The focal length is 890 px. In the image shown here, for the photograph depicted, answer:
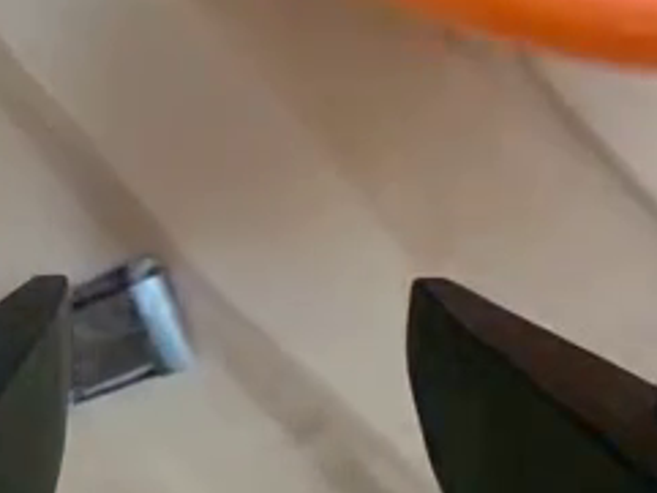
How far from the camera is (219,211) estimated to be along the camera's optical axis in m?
0.235

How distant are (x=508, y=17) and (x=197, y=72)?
140 millimetres

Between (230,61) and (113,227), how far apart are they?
0.178 feet

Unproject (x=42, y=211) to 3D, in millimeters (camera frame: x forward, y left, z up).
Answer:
(231, 77, 9)

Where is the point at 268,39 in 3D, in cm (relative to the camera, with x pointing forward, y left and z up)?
(22.9, 1.6, 5.4)

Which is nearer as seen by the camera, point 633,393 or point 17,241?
point 633,393

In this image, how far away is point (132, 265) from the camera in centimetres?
23.2

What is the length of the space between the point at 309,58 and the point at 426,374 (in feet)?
0.469

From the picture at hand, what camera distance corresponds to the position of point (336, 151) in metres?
0.235

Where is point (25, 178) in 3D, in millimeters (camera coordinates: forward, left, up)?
(230, 82, 18)

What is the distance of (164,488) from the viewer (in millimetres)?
244

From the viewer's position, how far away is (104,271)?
234 millimetres

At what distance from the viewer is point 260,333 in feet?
0.787

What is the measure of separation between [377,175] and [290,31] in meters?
0.044

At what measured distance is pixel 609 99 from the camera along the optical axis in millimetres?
238

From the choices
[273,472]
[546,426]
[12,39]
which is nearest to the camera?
[546,426]

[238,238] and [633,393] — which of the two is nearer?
[633,393]

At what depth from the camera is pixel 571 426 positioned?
7.6cm

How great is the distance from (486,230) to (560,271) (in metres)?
0.022

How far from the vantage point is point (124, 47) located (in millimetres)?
227

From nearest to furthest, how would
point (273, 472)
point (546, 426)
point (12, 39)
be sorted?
point (546, 426)
point (12, 39)
point (273, 472)

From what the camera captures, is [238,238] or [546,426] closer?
[546,426]
